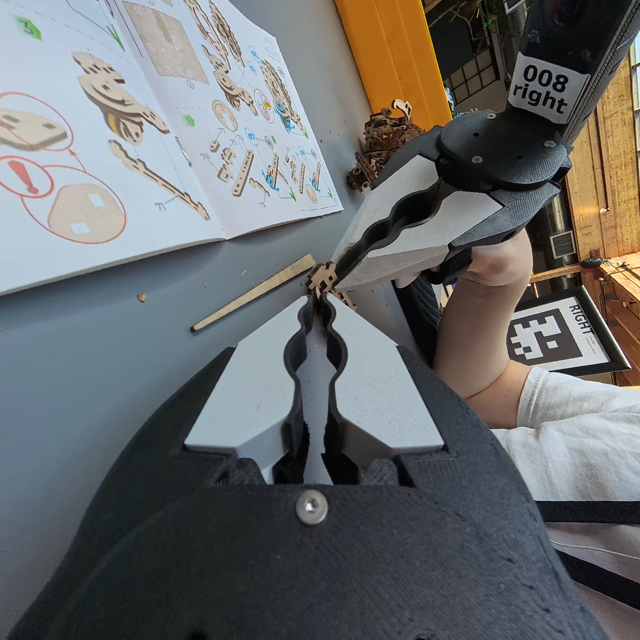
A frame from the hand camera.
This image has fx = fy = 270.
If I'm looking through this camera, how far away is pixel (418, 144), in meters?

Maybe 0.176 m.

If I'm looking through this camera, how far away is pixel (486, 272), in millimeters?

Approximately 211 mm.

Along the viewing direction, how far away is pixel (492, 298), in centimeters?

That's 26.5 cm.

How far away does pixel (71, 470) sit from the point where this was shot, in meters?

Pixel (71, 470) sits about 0.072 m away.

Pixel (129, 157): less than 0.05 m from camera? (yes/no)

No

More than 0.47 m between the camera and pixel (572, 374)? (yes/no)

Yes

